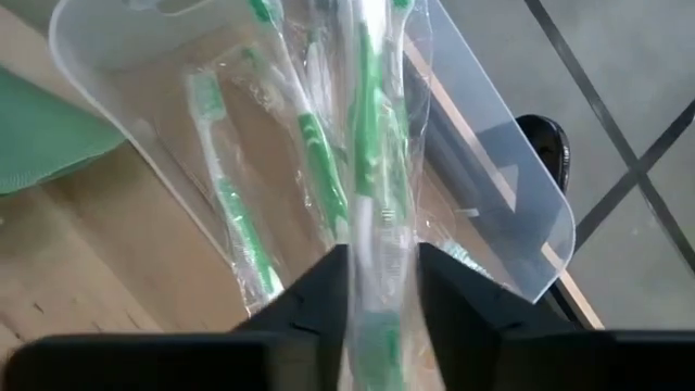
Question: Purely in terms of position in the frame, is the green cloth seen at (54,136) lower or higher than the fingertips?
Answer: higher

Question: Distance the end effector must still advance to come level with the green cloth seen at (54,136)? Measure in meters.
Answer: 0.045

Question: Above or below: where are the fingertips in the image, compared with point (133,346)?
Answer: above

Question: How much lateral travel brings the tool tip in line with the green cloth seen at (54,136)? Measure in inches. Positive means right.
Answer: -5.2

